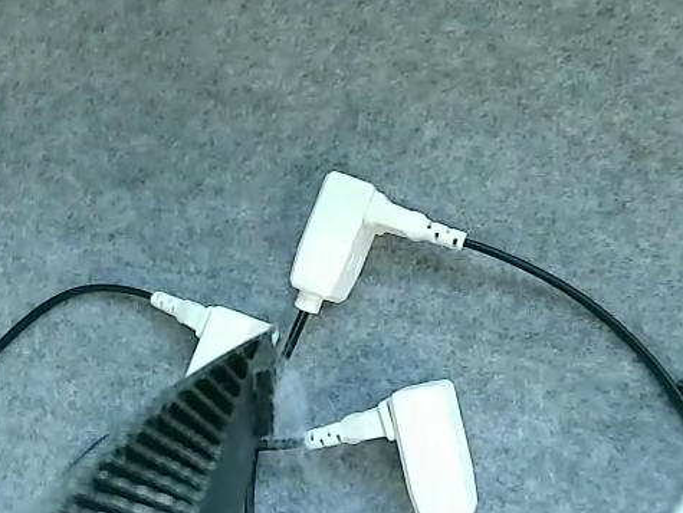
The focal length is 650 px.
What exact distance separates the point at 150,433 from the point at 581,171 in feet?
0.70

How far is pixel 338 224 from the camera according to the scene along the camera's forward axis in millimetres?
254

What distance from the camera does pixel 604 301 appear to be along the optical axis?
252 millimetres

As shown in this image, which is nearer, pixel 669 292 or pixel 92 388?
pixel 669 292

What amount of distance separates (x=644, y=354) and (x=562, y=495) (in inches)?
2.34

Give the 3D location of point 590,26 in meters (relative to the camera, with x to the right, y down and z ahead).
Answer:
(0.100, -0.093, 0.271)

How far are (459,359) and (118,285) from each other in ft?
0.53

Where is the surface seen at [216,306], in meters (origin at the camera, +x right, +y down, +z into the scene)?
(-0.052, 0.021, 0.265)

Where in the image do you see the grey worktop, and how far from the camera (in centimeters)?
(133, 91), 32.4 centimeters

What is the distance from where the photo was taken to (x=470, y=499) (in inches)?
9.09

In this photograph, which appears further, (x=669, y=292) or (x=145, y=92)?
(x=145, y=92)

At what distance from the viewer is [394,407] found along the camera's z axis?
23.7cm

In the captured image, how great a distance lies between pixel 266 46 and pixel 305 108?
39 mm

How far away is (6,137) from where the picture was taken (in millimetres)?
340

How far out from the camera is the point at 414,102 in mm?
284

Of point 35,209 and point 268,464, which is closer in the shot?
point 268,464

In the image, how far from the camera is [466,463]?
238 mm

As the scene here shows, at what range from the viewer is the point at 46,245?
32.2 centimetres
